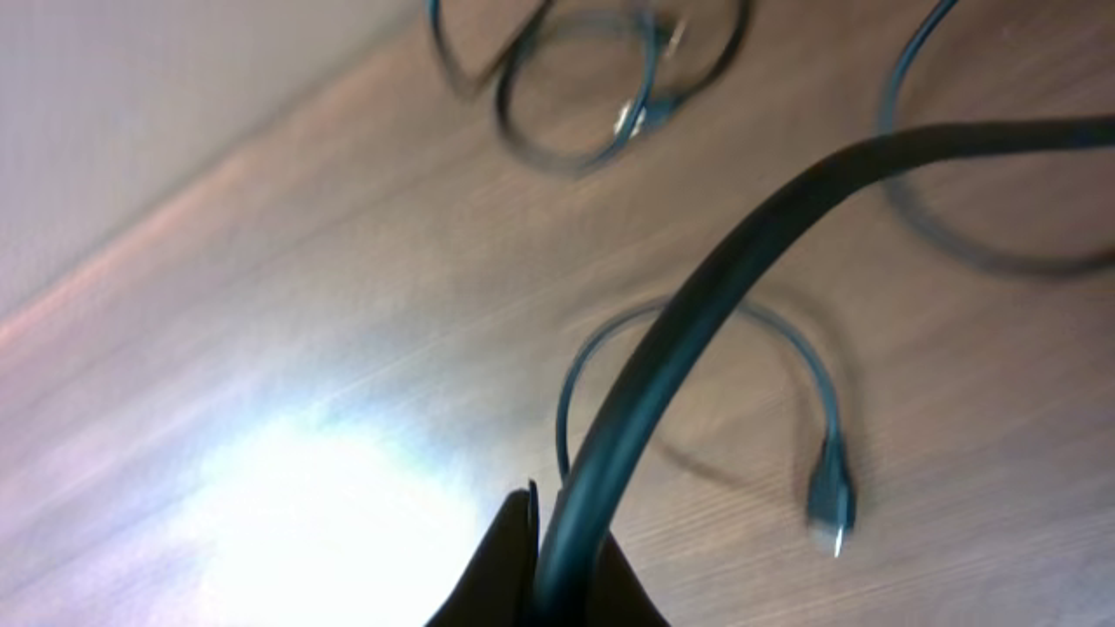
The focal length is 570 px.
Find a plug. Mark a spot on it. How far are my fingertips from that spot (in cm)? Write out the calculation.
Where the fingertips would meet: at (551, 519), depth: about 9.5 cm
Plug: at (830, 505), depth: about 27.1 cm
Ahead = object depth - fingertip depth = 27.1 - 9.5 = 17.6 cm
Right of the fingertips: about 13.4 cm
Down from the fingertips: about 5.9 cm
Distance = sqrt(ahead^2 + right^2 + down^2) = sqrt(17.6^2 + 13.4^2 + 5.9^2) = 22.9 cm
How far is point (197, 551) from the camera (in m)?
0.39
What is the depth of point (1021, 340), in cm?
25.7
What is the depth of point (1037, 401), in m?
0.25
